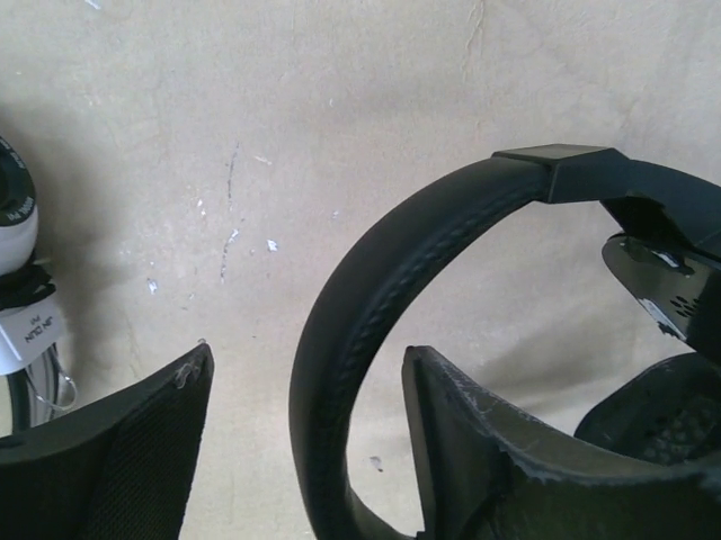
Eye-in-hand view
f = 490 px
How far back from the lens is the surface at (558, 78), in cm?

Looks like 25.2 centimeters.

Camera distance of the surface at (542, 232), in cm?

It's about 26.1 centimeters away.

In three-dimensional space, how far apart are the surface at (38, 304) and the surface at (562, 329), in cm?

Just about 27.3 centimeters.

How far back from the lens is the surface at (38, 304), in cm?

Around 23.4 centimeters.

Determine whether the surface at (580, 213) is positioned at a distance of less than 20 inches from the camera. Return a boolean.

True

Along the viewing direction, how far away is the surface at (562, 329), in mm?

267 millimeters, roughly.

